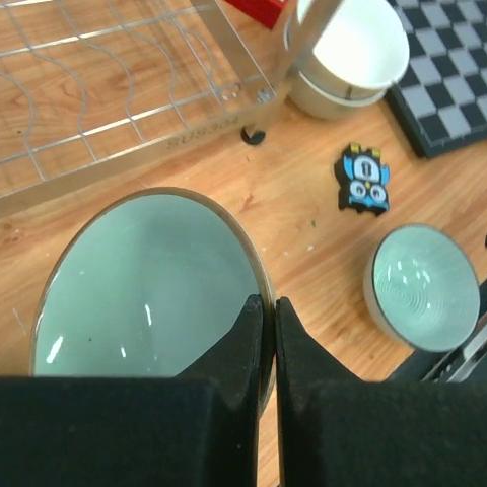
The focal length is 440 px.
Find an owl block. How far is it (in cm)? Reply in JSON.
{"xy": [360, 171], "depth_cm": 43.9}
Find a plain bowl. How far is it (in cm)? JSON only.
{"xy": [420, 284], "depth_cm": 41.7}
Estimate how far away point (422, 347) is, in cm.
35.1
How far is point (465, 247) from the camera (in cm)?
48.1
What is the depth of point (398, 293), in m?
0.408
